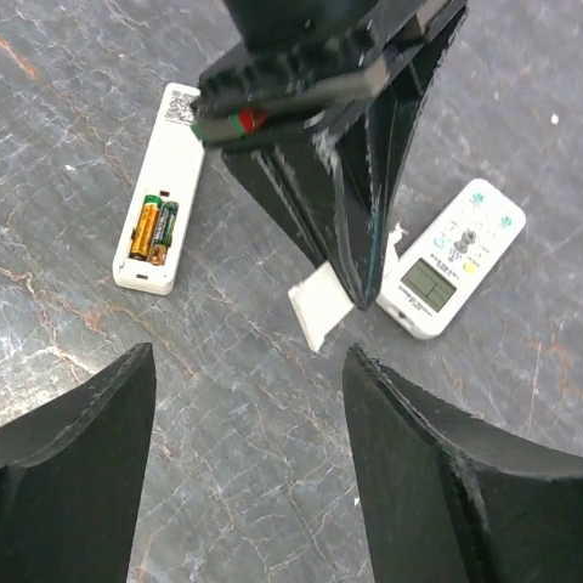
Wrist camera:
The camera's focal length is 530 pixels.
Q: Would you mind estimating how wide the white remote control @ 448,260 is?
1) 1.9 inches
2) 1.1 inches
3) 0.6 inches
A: 1
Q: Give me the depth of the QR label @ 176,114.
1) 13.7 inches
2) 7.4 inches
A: 1
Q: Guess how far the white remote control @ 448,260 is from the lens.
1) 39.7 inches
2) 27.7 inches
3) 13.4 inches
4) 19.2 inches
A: 3
